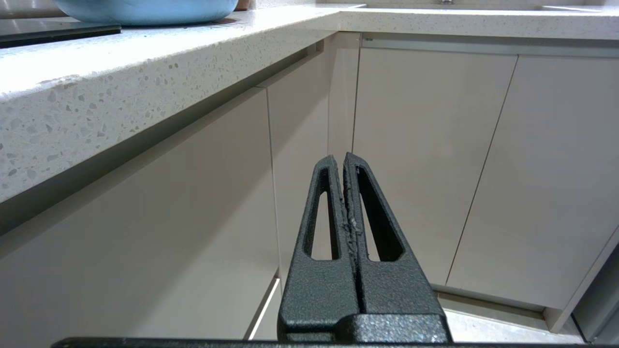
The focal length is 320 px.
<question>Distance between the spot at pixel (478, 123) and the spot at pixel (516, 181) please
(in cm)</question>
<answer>18.5 cm</answer>
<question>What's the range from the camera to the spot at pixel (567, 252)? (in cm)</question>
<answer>82.9 cm</answer>
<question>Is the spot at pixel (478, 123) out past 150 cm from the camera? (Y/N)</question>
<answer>N</answer>
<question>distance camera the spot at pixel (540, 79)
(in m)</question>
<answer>0.631 m</answer>
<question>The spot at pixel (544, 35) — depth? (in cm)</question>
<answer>59.0 cm</answer>
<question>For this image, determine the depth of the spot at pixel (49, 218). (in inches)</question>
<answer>7.0 in</answer>
